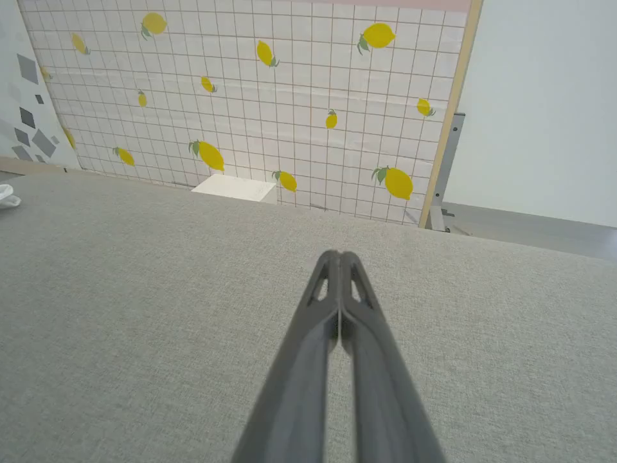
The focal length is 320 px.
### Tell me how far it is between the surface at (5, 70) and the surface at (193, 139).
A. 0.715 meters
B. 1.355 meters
A.

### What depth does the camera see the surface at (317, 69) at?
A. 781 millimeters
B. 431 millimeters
A.

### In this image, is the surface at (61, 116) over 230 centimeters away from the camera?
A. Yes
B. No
B.

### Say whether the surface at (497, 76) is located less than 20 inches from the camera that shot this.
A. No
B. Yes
A.

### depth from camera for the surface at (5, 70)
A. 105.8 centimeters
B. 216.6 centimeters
A.

